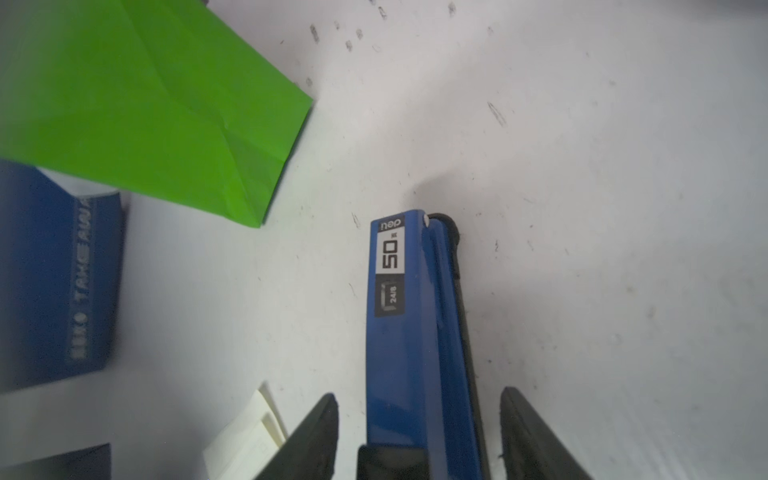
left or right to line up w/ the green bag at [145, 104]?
left
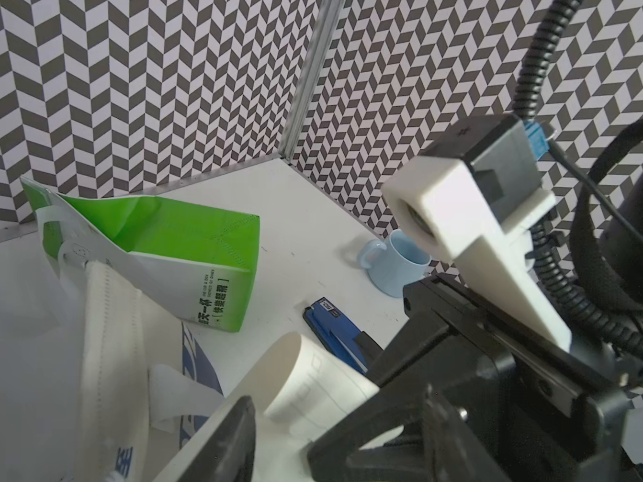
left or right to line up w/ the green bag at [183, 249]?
left
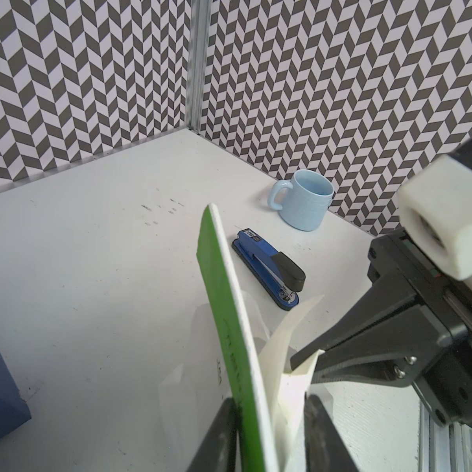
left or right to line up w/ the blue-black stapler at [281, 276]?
right
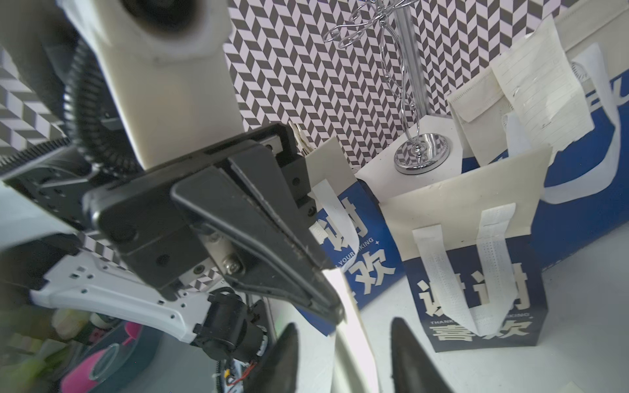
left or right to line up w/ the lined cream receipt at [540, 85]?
right
